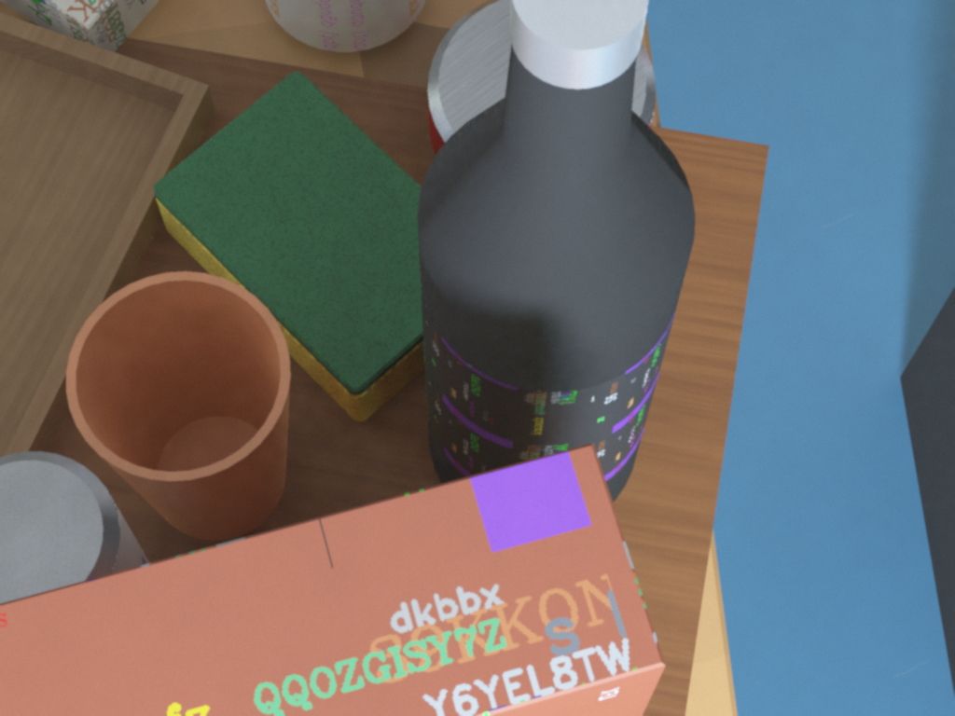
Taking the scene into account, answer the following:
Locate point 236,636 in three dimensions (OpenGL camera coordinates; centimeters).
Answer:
(-5.6, -6.5, -44.6)

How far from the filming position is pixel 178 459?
691mm

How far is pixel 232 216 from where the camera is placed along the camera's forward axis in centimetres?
69.1

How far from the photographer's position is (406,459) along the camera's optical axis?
0.695 m

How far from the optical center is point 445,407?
60.6cm

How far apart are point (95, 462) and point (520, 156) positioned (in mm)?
284

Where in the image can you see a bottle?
(552, 253)

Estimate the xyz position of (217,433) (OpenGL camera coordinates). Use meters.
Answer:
(-0.094, -0.027, -0.694)

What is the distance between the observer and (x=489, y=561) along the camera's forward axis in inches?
17.83

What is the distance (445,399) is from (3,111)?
249 millimetres

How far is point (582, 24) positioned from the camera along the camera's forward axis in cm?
41.5

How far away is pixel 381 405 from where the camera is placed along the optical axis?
70.0cm

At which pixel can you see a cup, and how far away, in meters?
[186,399], 0.679 meters

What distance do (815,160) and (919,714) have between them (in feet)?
1.535

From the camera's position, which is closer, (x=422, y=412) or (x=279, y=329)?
(x=279, y=329)

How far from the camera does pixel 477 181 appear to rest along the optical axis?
490mm

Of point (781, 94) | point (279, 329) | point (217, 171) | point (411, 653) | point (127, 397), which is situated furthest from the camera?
point (781, 94)

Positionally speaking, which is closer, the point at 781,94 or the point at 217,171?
the point at 217,171

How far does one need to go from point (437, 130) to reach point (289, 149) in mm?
55
